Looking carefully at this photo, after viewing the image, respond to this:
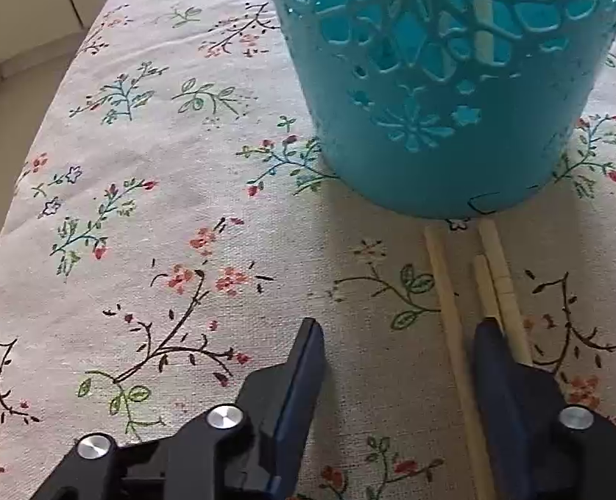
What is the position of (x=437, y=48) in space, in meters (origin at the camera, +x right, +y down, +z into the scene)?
(0.026, -0.043, 0.087)

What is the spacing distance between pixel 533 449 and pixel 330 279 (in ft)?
0.285

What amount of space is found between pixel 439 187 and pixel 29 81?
1394 mm

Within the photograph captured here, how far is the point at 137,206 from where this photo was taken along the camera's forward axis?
174 millimetres

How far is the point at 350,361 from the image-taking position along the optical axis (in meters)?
0.128

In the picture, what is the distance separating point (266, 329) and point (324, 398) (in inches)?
1.12

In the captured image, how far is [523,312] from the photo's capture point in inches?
4.92

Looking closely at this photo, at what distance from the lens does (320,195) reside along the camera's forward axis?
0.162 meters

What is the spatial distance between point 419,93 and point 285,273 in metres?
0.072

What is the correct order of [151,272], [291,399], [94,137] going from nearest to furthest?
[291,399] < [151,272] < [94,137]

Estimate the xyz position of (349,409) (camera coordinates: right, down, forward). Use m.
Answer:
(0.010, 0.045, 0.121)

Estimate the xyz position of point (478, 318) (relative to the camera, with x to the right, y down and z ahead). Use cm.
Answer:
(5.0, 2.1, 12.7)

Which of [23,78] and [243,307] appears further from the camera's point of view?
[23,78]

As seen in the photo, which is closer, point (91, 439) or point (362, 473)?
point (91, 439)

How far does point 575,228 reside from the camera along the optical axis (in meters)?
0.136

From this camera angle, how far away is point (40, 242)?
0.173 meters

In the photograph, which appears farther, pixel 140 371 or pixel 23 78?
pixel 23 78

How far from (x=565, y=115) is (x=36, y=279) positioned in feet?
0.656

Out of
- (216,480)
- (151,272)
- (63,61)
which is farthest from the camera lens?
(63,61)

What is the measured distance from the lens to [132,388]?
0.134 meters

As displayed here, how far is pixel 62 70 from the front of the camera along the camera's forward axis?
107.6cm

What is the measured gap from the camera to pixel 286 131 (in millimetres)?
181

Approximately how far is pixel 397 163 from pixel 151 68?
164 millimetres
